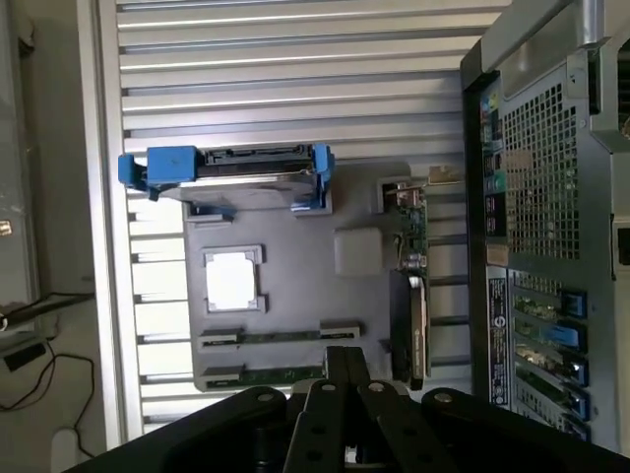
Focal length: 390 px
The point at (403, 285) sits 308mm from the camera.
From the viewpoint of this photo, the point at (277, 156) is 218mm away.
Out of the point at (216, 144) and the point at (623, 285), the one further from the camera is the point at (216, 144).
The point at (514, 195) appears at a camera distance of 303mm.
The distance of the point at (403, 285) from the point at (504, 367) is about 143mm.
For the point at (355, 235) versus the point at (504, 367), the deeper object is the point at (504, 367).
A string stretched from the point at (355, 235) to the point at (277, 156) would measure 64mm.
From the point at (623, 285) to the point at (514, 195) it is 117mm.
